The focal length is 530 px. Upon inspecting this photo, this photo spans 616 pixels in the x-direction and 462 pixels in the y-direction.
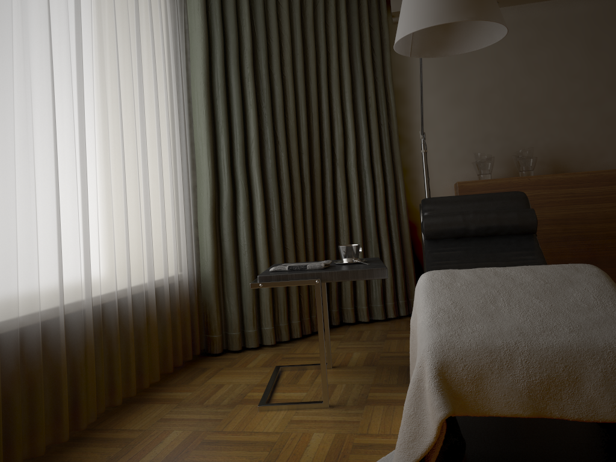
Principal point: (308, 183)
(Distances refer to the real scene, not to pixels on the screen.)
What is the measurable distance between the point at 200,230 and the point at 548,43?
2778 mm

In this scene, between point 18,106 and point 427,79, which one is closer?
point 18,106

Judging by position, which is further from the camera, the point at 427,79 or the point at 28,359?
the point at 427,79

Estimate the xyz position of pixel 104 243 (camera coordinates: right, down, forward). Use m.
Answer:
(-0.83, 0.25, 2.17)

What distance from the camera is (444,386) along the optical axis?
1412mm

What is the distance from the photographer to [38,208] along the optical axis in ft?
5.98

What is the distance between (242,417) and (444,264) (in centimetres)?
122

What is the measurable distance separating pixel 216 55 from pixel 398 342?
6.37ft

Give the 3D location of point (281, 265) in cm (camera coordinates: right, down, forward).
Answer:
(-11, 35, 228)

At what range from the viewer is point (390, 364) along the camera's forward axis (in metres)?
2.57

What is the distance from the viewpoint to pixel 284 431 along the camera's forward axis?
185 cm

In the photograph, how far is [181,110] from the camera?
2.95m

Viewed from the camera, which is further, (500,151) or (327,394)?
(500,151)

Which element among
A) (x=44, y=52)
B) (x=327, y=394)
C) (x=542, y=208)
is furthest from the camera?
(x=542, y=208)

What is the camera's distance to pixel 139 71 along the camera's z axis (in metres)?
2.52

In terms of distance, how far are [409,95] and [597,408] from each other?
116 inches

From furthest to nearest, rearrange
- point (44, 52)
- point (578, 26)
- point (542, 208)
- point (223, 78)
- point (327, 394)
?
1. point (578, 26)
2. point (542, 208)
3. point (223, 78)
4. point (327, 394)
5. point (44, 52)

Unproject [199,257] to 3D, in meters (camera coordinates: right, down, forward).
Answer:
(-0.62, 0.42, 3.02)

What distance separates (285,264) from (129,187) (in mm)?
784

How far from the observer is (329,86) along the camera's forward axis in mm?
3590

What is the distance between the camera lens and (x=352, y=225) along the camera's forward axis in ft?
11.8

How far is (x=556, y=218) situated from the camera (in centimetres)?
334

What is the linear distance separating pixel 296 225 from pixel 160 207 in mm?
967
